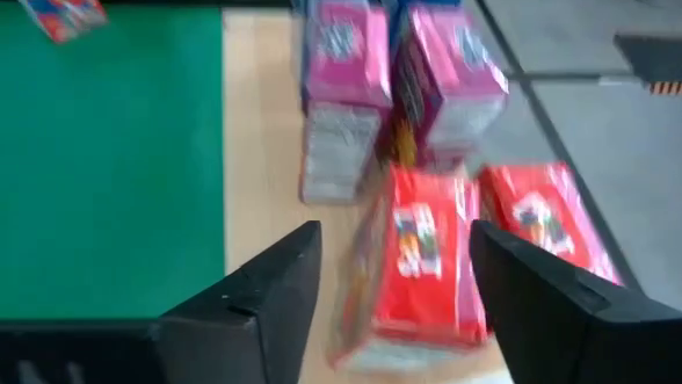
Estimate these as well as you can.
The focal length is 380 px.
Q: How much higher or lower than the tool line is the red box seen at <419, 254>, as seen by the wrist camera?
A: 0.025 metres down.
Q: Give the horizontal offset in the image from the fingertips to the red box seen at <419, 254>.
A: 0.009 metres to the right.
